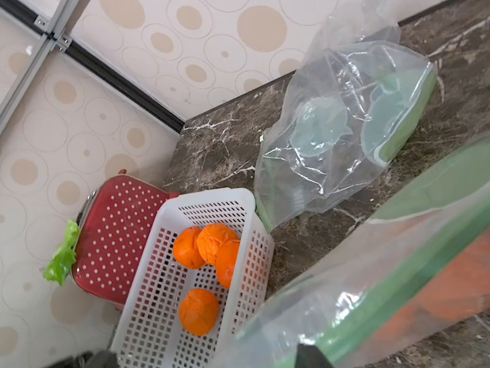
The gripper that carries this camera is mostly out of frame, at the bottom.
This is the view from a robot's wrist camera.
Input: Measured only along the gripper's pointing direction, how far away from the fingertips is the orange at [199, 308]?
Output: 12.2 inches
Input: Lateral offset, tool tip to the orange at [199, 308]?
Output: 0.6 inches left
